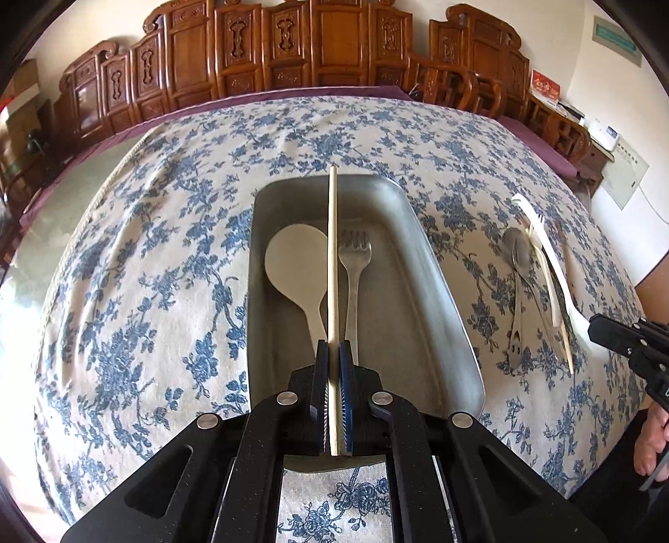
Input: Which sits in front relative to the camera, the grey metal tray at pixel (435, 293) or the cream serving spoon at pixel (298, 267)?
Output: The grey metal tray.
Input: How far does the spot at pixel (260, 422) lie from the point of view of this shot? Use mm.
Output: 65 mm.
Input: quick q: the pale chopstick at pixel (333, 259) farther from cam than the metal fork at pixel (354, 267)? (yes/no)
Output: No.
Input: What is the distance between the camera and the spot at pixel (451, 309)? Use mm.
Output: 144 mm.
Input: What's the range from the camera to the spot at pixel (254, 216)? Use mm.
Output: 179 mm.
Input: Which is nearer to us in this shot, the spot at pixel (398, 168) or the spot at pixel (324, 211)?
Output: The spot at pixel (324, 211).
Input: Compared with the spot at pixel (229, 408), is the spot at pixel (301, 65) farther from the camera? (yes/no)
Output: Yes.
